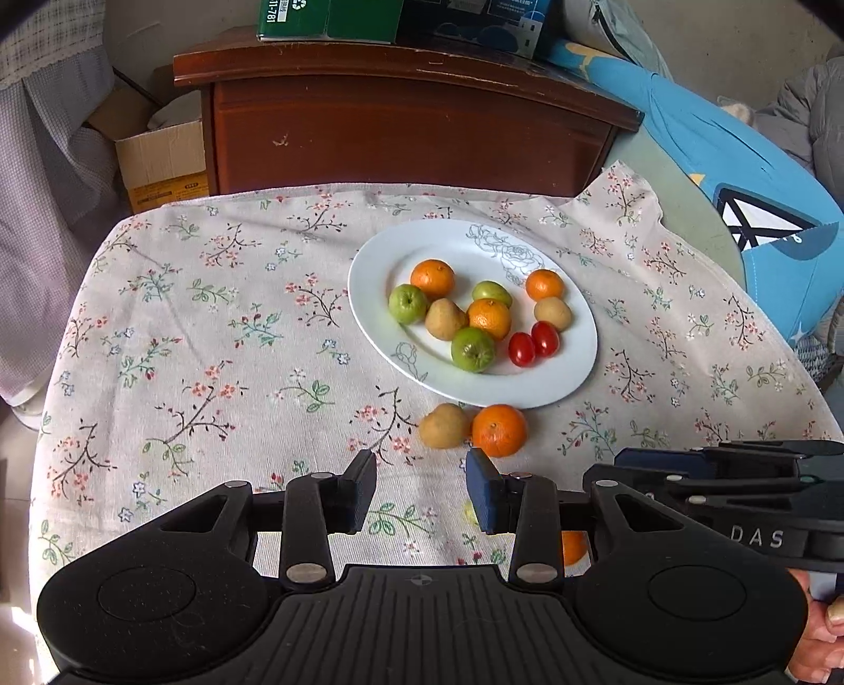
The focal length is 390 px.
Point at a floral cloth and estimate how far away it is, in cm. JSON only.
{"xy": [215, 355], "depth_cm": 23.9}
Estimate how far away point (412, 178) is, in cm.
37.9
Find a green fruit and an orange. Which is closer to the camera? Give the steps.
Green fruit: pixel (473, 345), depth: about 24.4 cm
Orange: pixel (499, 427), depth: about 21.8 cm
Depths: 21.8 < 24.4
Closer to the camera: orange
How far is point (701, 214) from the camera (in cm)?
31.4
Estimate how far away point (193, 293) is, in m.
0.266
